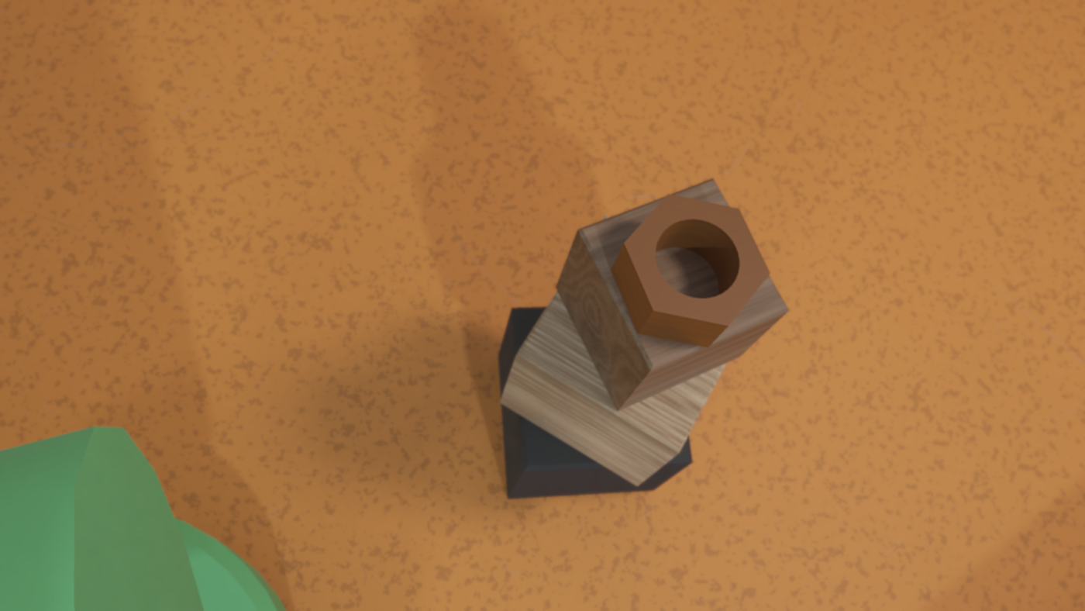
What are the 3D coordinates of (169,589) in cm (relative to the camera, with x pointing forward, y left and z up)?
(17.2, 6.9, -5.3)

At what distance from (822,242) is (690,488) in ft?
0.360

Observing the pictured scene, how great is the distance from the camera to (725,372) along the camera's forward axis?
0.327 metres

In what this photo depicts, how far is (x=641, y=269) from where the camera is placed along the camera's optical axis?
0.180 metres

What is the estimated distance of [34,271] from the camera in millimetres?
307

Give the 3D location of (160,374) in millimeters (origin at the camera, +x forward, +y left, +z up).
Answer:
(301, 123, -22)

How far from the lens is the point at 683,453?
0.865ft

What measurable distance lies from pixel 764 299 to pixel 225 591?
161 millimetres

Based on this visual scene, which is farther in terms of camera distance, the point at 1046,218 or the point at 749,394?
the point at 1046,218

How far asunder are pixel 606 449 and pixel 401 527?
84mm

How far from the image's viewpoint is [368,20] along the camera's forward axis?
0.360 m

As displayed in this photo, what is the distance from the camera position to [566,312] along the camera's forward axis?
226 mm

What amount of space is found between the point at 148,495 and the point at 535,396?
0.098 m

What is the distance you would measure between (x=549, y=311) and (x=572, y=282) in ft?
0.048

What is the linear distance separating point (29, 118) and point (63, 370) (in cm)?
9.5

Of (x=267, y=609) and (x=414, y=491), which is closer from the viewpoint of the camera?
(x=267, y=609)

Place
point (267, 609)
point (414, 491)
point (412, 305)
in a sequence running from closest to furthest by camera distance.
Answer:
point (267, 609) < point (414, 491) < point (412, 305)

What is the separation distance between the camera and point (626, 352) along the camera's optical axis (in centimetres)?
19.7

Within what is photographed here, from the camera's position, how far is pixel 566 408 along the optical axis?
0.770 feet

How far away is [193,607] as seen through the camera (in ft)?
0.620

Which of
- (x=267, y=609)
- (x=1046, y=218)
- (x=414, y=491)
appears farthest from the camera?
(x=1046, y=218)

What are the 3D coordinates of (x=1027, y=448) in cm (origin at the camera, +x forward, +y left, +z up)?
(33.2, -17.3, -5.1)
